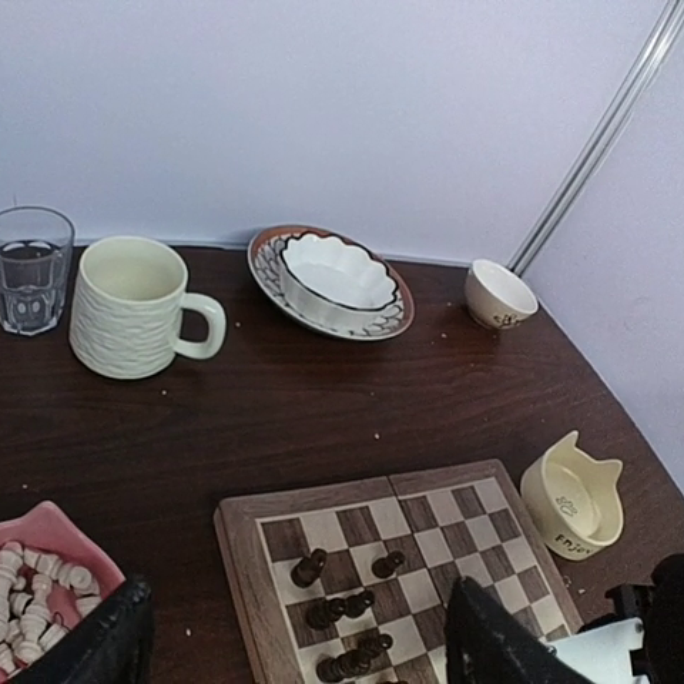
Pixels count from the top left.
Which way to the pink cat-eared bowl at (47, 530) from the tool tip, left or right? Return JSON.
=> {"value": "left"}
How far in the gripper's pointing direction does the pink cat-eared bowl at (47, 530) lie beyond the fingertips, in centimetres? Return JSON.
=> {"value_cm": 11.7}
